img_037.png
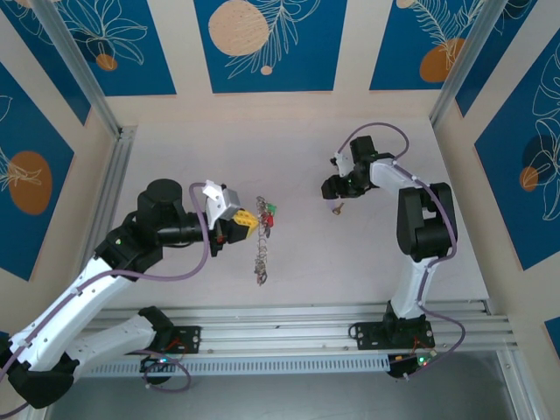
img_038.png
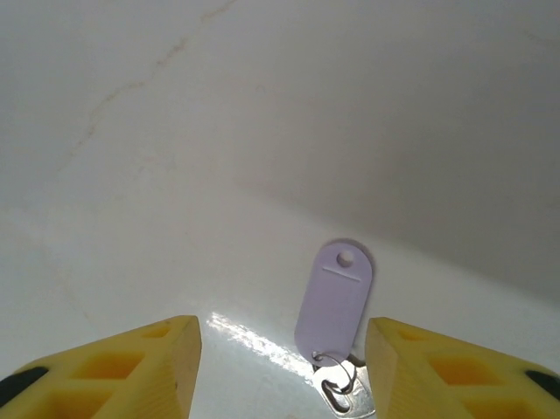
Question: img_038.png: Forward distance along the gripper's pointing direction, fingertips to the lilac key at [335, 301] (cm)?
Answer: 3.2 centimetres

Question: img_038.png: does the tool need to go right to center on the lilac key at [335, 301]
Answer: yes

